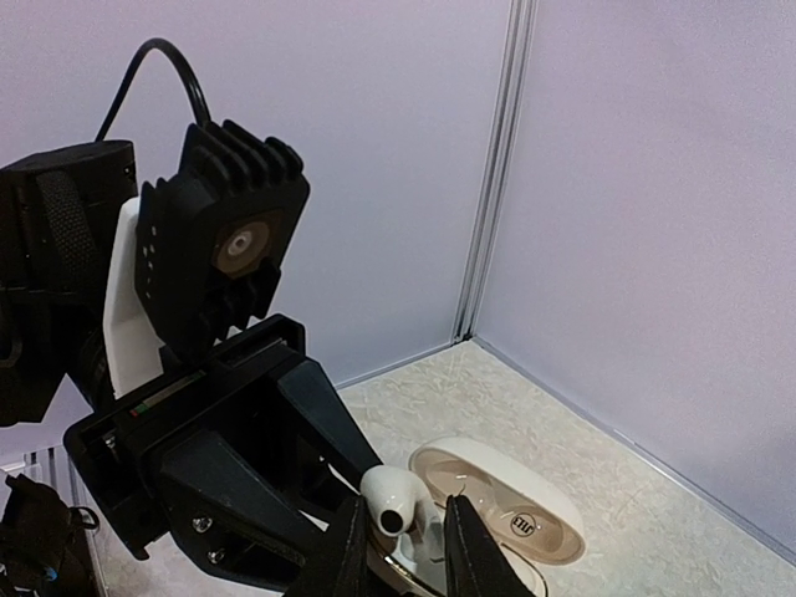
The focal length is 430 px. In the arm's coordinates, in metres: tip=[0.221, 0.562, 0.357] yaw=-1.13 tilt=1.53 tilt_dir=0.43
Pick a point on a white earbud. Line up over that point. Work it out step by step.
White earbud: at (396, 495)
Spot straight below the gripper: (404, 515)
Offset right in the picture ~ -0.002 m
Offset up in the picture ~ 0.002 m
Picture right, in the arm's axes = (cos(yaw), sin(yaw)) = (cos(-1.13), sin(-1.13)) = (0.427, -0.904)
Picture up, in the arm's axes = (-sin(yaw), cos(yaw)) = (0.904, 0.427)
Move = offset right * picture right + offset up * picture up = -0.002 * (0.427, -0.904) + 0.002 * (0.904, 0.427) = (0.001, 0.003) m
New position = tip + move = (0.221, 0.562) + (0.001, 0.003) = (0.222, 0.565) m
Distance to move = sqrt(0.001**2 + 0.003**2) = 0.003 m
Lined up before moving (within 0.02 m)? 0.003 < 0.02, so yes
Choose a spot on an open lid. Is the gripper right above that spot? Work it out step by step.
Open lid: at (516, 504)
Spot straight below the gripper: (404, 515)
Offset right in the picture ~ 0.029 m
Offset up in the picture ~ 0.004 m
Picture right, in the arm's axes = (cos(yaw), sin(yaw)) = (cos(-1.13), sin(-1.13)) = (0.427, -0.904)
Picture up, in the arm's axes = (-sin(yaw), cos(yaw)) = (0.904, 0.427)
Move = offset right * picture right + offset up * picture up = 0.029 * (0.427, -0.904) + 0.004 * (0.904, 0.427) = (0.016, -0.025) m
New position = tip + move = (0.221, 0.562) + (0.016, -0.025) = (0.237, 0.537) m
Distance to move = sqrt(0.016**2 + (-0.025)**2) = 0.030 m
Lined up (within 0.02 m)? 0.030 >= 0.02, so no
